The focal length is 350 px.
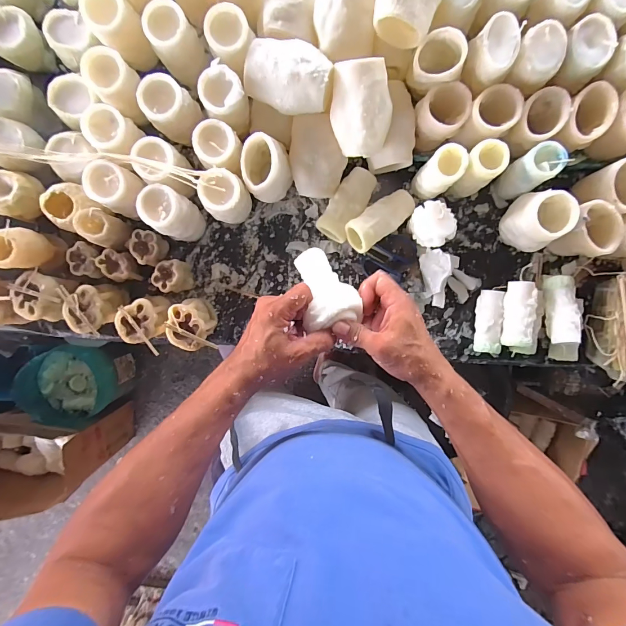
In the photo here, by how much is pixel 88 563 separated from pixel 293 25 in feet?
2.15

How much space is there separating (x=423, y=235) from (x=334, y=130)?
0.20 metres

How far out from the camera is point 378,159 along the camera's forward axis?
0.54 meters

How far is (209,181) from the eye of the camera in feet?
1.59

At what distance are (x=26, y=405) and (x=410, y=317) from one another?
4.020 feet

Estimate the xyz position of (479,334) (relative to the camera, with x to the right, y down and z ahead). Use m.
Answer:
(0.273, 0.035, 0.576)

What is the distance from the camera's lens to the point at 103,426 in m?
1.11

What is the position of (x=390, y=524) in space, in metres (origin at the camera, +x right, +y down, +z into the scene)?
(0.055, 0.150, 0.247)

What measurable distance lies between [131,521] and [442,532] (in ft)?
0.89

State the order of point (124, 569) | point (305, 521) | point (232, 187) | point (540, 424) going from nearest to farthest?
point (305, 521) < point (124, 569) < point (232, 187) < point (540, 424)

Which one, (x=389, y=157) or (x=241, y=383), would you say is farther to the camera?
(x=389, y=157)

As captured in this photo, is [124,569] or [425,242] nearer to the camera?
[124,569]

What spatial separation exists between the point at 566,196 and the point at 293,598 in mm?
556

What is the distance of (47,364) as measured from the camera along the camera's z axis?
105.7 cm

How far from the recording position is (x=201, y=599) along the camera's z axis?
20.1cm

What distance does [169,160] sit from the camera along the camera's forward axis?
48.3 centimetres

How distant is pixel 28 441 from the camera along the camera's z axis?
108.1 centimetres

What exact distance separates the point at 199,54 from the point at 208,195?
22.7 centimetres

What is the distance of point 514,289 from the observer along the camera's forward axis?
0.55 meters

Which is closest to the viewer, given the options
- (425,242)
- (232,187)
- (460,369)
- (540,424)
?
(232,187)

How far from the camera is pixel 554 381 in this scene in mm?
999

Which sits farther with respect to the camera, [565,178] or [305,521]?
[565,178]

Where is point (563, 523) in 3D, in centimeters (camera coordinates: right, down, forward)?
(22.1, 18.6, 30.9)
